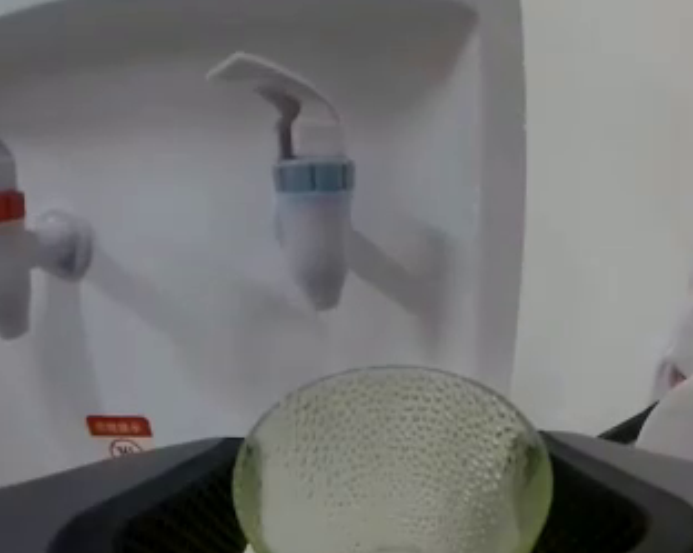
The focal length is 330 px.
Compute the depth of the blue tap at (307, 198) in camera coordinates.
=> 9.0 centimetres
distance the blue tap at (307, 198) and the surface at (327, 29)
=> 7.7 centimetres
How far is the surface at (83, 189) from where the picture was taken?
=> 12.2 centimetres
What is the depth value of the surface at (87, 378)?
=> 14.2 centimetres
